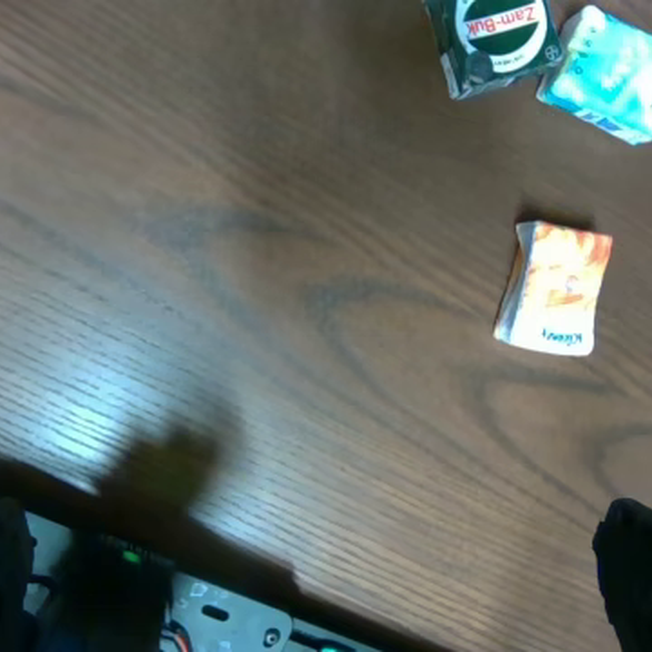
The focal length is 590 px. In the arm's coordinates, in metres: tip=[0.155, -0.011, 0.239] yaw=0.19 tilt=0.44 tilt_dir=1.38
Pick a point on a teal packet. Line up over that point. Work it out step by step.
Teal packet: at (616, 80)
Where the gripper would land: (232, 362)
Error right in the picture ≈ 0.217 m
Error up in the picture ≈ 0.166 m
Picture right, in the arm's axes = (cos(yaw), sin(yaw)) = (cos(0.19), sin(0.19)) = (0.982, 0.189)
Picture up, in the arm's axes = (-sin(yaw), cos(yaw)) = (-0.189, 0.982)
Move = error right · picture right + error up · picture up = 0.217 · (0.982, 0.189) + 0.166 · (-0.189, 0.982) = (0.182, 0.204) m
Goal = tip + move = (0.155, -0.011) + (0.182, 0.204) = (0.337, 0.193) m
Length of the move = √(0.182² + 0.204²) = 0.273 m
Lined up before moving (within 0.02 m)? 0.273 ≥ 0.02, so no
